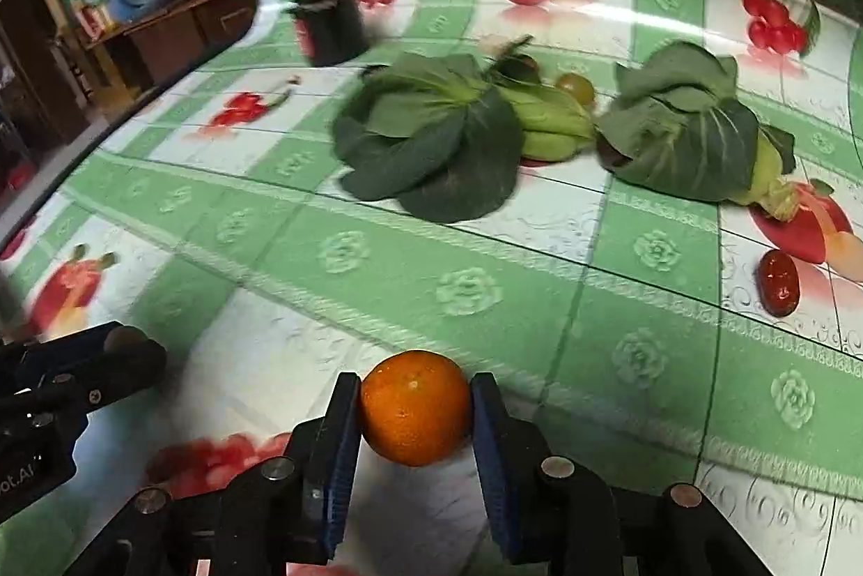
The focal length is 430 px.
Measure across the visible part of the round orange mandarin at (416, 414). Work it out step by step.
True size ≈ 3.2 cm
Endpoints: (409, 351), (422, 466)
Size in pixels = sqrt((422 - 409)^2 + (466 - 351)^2) = 116 px
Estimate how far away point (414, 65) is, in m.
0.201
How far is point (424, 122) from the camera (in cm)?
19.7
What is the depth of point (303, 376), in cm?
15.2
